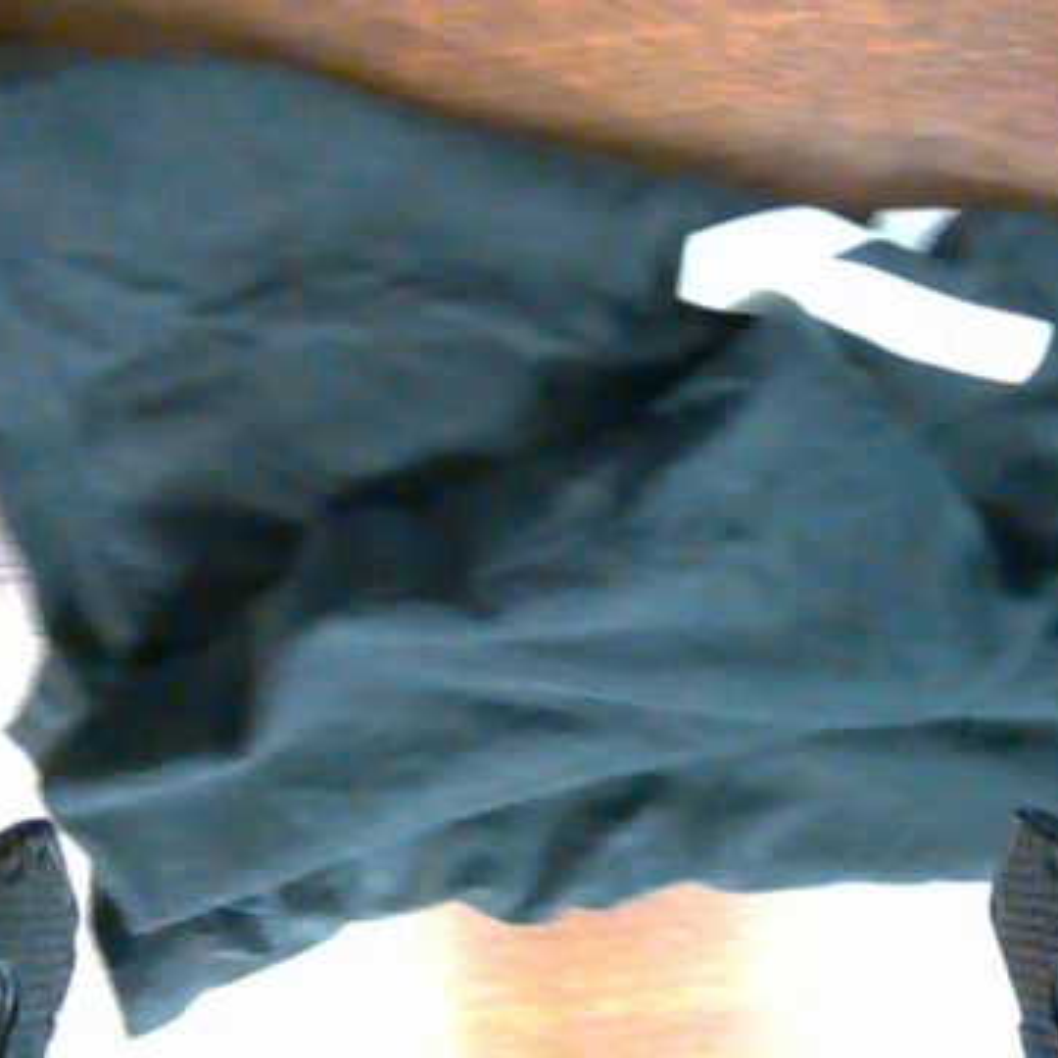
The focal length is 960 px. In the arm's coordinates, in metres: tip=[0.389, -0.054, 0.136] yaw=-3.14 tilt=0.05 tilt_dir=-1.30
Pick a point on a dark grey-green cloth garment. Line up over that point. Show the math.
Dark grey-green cloth garment: pixel (477, 589)
Where the gripper would land: (544, 492)
Offset right in the image ≈ -0.013 m
Offset up in the image ≈ -0.016 m
Image right, in the arm's axes = (cos(yaw), sin(yaw)) = (cos(-3.14), sin(-3.14)) = (-1.000, -0.002)
Image up, in the arm's axes = (-sin(yaw), cos(yaw)) = (0.002, -1.000)
Move = offset right × image right + offset up × image up = -0.013 × (-1.000, -0.002) + (-0.016) × (0.002, -1.000) = (0.013, 0.016) m
Goal = tip + move = (0.389, -0.054) + (0.013, 0.016) = (0.402, -0.038) m
Length of the move = √(0.013² + 0.016²) = 0.021 m
Lined up before the move (within 0.02 m)? 0.021 ≥ 0.02, so no
